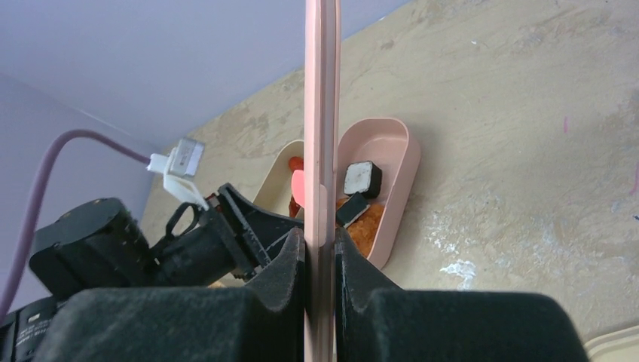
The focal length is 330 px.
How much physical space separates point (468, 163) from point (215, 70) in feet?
1.72

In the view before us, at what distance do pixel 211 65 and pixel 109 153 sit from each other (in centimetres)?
40.3

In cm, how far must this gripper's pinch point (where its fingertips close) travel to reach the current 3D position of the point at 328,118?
6.2

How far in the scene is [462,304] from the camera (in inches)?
1.30

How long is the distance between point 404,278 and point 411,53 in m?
0.31

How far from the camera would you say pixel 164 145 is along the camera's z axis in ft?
2.98

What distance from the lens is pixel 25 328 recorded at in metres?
0.25

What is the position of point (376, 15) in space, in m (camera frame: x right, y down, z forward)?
(0.084, -0.280, 0.535)

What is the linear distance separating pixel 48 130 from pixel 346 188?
740 mm

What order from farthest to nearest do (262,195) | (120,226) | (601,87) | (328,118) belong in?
(262,195) → (601,87) → (120,226) → (328,118)

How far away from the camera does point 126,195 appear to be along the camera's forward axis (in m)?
0.83

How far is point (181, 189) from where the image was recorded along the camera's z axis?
0.30 m

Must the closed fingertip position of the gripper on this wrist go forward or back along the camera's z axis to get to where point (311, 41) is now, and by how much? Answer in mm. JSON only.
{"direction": "back", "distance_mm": 42}

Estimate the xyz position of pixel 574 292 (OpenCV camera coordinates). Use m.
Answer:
(0.199, 0.085, 0.258)

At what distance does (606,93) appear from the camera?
29.6cm

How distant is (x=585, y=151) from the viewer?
28.9 cm

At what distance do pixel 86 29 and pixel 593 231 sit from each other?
78.6cm

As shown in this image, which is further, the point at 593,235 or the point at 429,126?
the point at 429,126

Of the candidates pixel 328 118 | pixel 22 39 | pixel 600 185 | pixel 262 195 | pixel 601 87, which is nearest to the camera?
pixel 328 118

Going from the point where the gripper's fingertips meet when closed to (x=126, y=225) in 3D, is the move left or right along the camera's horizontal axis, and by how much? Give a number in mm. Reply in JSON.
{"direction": "left", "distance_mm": 153}

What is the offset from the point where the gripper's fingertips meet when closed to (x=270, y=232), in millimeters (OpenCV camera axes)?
(-53, 22, 184)

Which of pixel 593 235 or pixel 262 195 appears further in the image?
pixel 262 195

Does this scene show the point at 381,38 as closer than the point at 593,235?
No

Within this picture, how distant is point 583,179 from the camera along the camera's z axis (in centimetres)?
28.2

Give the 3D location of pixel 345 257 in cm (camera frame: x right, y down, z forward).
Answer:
(0.6, 2.3, 10.3)

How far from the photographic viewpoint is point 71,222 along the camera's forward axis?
0.801 ft

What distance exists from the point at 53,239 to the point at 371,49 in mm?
471
